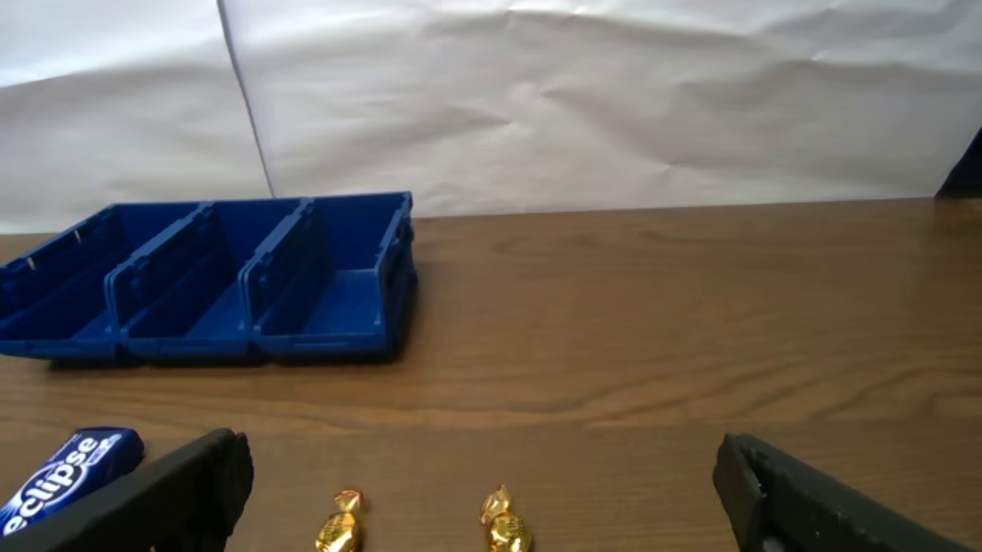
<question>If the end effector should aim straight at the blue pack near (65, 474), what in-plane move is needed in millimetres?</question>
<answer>left by 231, then down by 146</answer>
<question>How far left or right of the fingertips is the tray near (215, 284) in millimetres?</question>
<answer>left by 256</answer>
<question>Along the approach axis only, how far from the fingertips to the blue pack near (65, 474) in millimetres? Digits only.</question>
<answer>110</answer>
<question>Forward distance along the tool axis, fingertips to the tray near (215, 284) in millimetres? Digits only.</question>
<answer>324</answer>
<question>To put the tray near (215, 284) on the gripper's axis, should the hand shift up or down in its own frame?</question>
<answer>down</answer>
